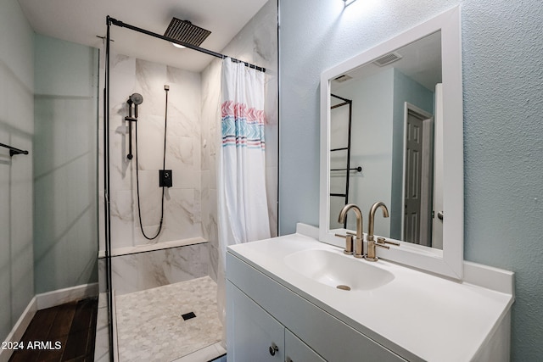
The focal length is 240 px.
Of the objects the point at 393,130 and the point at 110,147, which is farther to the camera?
the point at 110,147

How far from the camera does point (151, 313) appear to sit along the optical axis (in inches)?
74.7

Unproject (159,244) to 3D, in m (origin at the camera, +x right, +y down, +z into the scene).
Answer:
(-1.18, 0.67, 2.55)

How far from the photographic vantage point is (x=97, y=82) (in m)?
2.34

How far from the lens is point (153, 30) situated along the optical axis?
2.00 meters

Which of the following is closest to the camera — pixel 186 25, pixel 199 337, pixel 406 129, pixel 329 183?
pixel 406 129

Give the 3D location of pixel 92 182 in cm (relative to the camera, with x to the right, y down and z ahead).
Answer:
(-174, 2, 235)

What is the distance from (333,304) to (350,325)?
7 centimetres

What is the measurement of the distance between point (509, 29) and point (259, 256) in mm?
1143

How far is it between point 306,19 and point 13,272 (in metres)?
2.56

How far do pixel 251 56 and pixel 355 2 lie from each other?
933 mm

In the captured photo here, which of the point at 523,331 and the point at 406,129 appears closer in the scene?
the point at 523,331

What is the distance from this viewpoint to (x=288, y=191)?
5.19ft

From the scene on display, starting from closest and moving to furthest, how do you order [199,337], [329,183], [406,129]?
[406,129] → [329,183] → [199,337]

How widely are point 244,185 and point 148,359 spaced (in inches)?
46.0

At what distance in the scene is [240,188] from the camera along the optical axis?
162cm

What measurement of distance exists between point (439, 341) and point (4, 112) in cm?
244

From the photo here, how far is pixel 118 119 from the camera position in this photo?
2.40 metres

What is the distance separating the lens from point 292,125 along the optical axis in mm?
1549

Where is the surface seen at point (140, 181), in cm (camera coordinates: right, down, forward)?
(-135, 1, 251)

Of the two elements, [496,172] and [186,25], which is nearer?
[496,172]

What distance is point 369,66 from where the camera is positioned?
111cm

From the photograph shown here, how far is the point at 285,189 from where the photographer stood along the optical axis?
1610 mm
